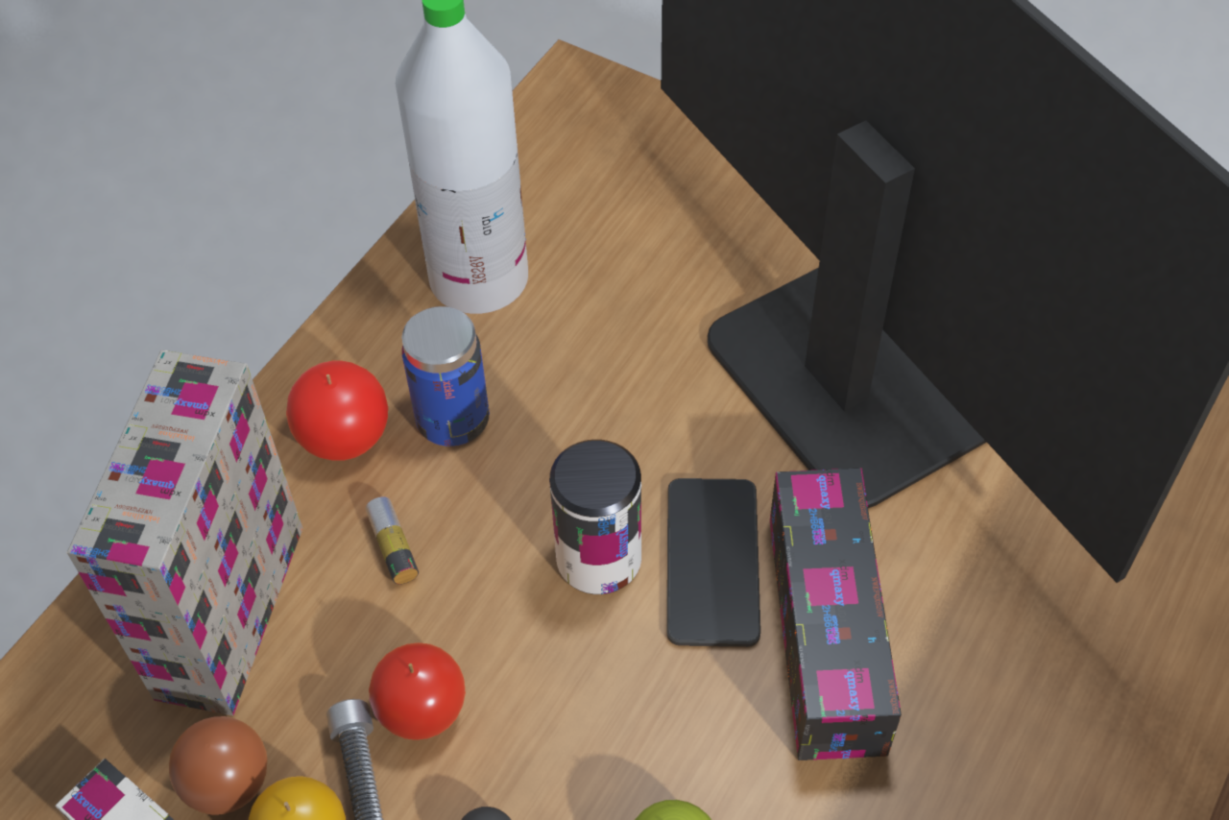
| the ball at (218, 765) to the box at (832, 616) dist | 44 centimetres |
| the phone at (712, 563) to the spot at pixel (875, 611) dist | 15 centimetres |
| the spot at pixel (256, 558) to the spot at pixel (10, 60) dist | 161 centimetres |
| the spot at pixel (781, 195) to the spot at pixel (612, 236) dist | 20 centimetres |
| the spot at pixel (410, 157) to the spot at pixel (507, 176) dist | 8 centimetres |
